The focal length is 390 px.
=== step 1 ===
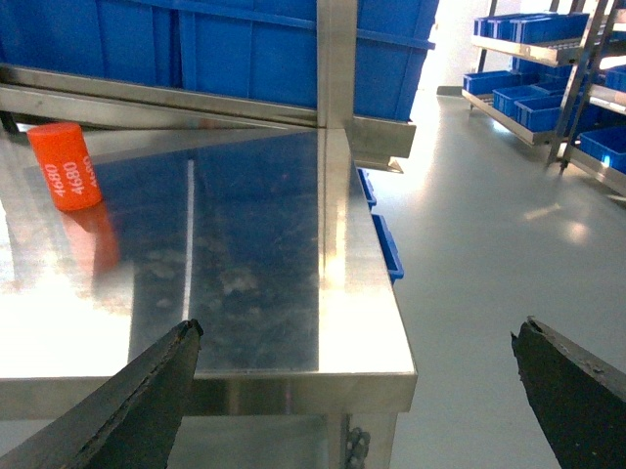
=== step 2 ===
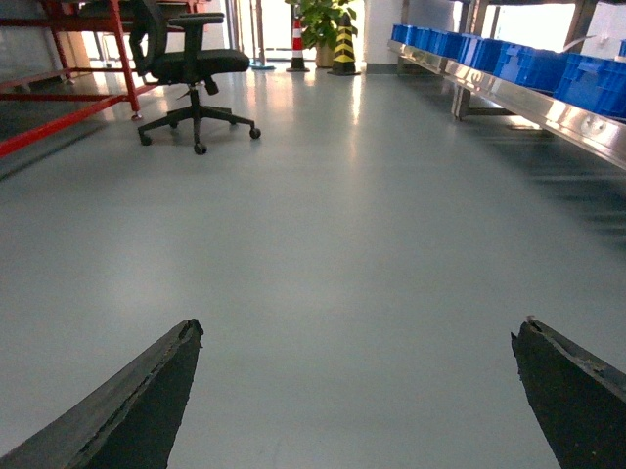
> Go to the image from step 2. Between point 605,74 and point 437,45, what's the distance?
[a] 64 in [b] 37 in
a
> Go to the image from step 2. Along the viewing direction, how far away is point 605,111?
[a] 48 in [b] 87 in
a
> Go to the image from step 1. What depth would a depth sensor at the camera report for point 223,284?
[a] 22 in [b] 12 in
b
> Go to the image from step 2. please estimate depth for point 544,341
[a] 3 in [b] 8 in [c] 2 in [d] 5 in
a
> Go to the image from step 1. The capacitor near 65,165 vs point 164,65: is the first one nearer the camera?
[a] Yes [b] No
a
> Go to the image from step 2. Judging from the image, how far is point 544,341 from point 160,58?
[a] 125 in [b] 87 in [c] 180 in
b
